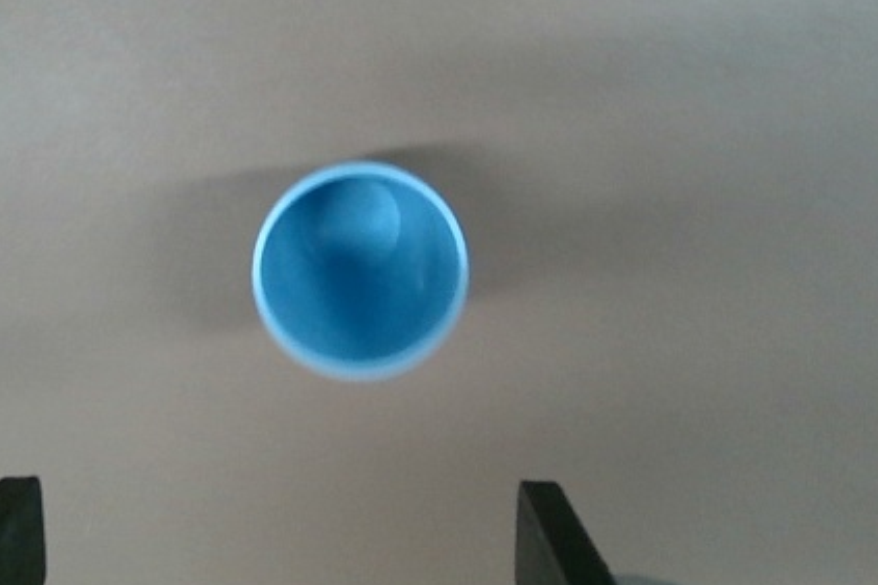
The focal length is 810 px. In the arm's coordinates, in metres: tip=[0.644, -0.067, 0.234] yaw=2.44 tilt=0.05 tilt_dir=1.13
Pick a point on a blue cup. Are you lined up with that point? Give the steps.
Blue cup: pixel (358, 272)
Where the gripper would land: (297, 349)
Offset right in the picture: about 0.027 m
Offset up in the picture: about 0.007 m
Picture right, in the arm's axes = (cos(yaw), sin(yaw)) = (cos(2.44), sin(2.44)) = (-0.764, 0.645)
Picture up, in the arm's axes = (-sin(yaw), cos(yaw)) = (-0.645, -0.764)
Move = offset right * picture right + offset up * picture up = 0.027 * (-0.764, 0.645) + 0.007 * (-0.645, -0.764) = (-0.025, 0.012) m
Target = tip + move = (0.644, -0.067) + (-0.025, 0.012) = (0.619, -0.055) m
Distance to move = sqrt((-0.025)^2 + 0.012^2) = 0.028 m
Lined up (within 0.02 m)? 0.028 >= 0.02, so no
